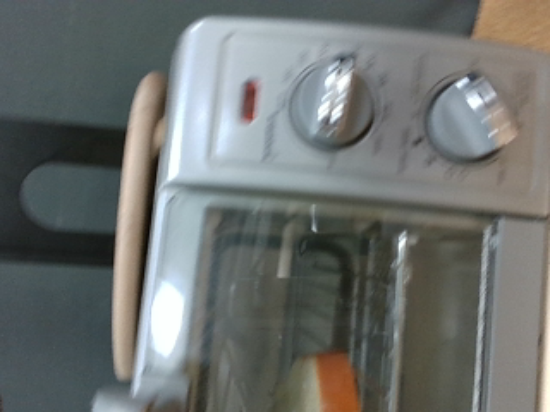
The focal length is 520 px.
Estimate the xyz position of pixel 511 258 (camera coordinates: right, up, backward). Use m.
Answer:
(0.103, -0.024, -0.240)

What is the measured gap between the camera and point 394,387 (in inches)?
9.56

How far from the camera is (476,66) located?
24.3 centimetres

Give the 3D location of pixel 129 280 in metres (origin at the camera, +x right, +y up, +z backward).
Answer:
(-0.087, -0.043, -0.298)

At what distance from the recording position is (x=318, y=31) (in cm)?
24.3

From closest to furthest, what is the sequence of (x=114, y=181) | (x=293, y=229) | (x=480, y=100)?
(x=480, y=100)
(x=293, y=229)
(x=114, y=181)

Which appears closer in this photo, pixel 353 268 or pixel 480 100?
pixel 480 100

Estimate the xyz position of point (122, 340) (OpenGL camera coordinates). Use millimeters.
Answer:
(-96, -81, -314)

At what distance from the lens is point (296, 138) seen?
0.781 ft

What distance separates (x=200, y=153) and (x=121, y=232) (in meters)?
0.080

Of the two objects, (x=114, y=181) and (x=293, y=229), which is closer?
(x=293, y=229)

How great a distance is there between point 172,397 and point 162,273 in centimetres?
5.4

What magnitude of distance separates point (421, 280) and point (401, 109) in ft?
0.260

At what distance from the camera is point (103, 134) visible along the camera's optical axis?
39.7 cm

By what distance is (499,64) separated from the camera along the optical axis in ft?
0.802

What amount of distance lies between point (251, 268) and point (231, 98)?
0.270 feet

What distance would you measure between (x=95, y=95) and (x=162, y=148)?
26.5 centimetres

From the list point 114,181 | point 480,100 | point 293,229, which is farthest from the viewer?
point 114,181

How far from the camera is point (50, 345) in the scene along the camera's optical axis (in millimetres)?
535

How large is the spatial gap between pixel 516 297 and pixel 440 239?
0.138 ft

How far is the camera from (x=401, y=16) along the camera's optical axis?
0.494 m

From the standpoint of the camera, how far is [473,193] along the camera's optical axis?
239 mm

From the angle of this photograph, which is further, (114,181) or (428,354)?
(114,181)
